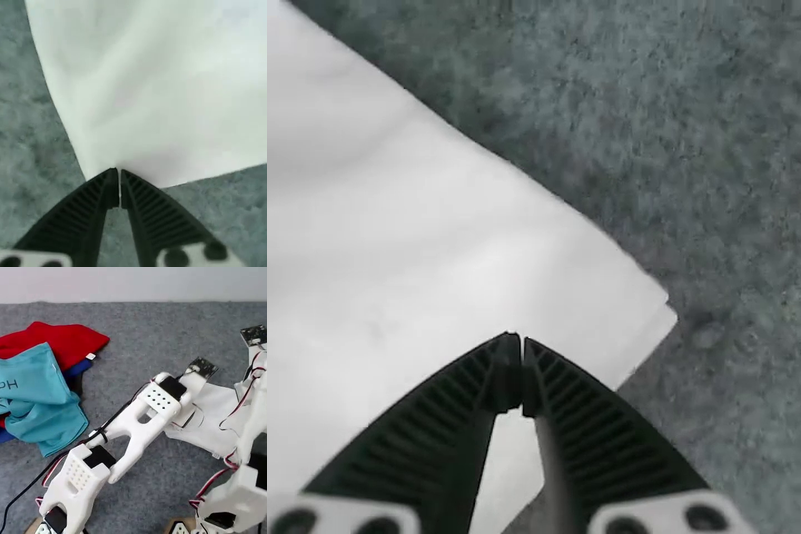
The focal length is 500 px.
> If you stretched a string from the white shirt at [357, 221] straight to point [506, 183], how long would it be?
Roughly 51 mm.
> Give me the range from the camera to the white shirt at [357, 221].
Depth: 169 mm.
> How far back from the lens is point [375, 343]?
178 mm or so.
> I need the actual distance from point [338, 277] to point [674, 130], not the on-screen one.
Roughly 125 mm in a straight line.
> Next, the distance between point [664, 187] and point [375, 343].
I'd say 116 mm.
> How far away does point [338, 277] sit from the point where this was shot?
The depth is 172 mm.
> Looking at this photo, what's the depth of point [776, 201]?
Maybe 184 mm.
> In this picture, how far from the camera is point [752, 104]?
Approximately 176 mm.
